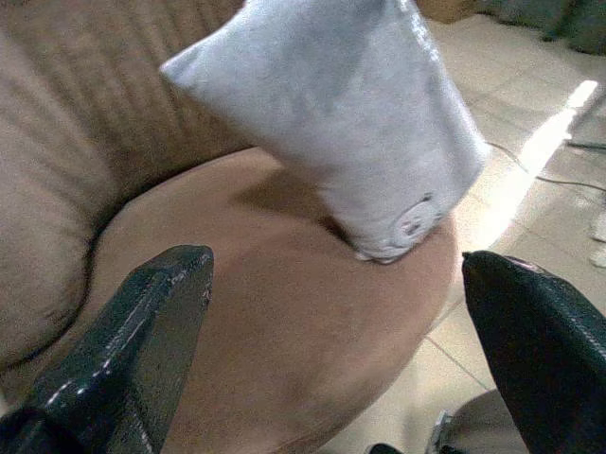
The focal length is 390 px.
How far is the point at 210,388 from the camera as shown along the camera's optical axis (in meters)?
0.445

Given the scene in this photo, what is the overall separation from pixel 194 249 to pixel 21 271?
0.427 metres

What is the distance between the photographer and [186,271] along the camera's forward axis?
8.0 cm

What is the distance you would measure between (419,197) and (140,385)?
47.7 centimetres

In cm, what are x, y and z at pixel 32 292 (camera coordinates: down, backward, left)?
(7.2, -42.6, 30.6)

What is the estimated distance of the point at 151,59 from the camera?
601 mm

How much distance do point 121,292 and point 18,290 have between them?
440 millimetres

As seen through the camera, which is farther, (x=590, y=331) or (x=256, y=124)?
(x=256, y=124)

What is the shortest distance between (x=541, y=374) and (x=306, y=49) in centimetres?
35.6

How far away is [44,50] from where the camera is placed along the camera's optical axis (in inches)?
19.91

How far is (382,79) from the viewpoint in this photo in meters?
0.401

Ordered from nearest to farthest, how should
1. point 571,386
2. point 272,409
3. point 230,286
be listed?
point 571,386 < point 272,409 < point 230,286

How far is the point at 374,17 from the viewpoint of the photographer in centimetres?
37.7

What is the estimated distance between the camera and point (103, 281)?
1.767 feet

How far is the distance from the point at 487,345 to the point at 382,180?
1.277ft

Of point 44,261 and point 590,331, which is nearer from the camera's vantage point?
point 590,331

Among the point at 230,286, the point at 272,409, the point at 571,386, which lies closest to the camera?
the point at 571,386

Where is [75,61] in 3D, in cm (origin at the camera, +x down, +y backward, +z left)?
(-23.1, -53.2, 32.3)

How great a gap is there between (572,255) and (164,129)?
3.703 ft

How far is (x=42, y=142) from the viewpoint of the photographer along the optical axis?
495mm

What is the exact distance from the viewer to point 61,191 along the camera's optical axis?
512mm

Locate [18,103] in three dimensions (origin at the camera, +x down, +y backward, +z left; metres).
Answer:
(-0.154, -0.473, 0.357)

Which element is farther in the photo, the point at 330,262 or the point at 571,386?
the point at 330,262
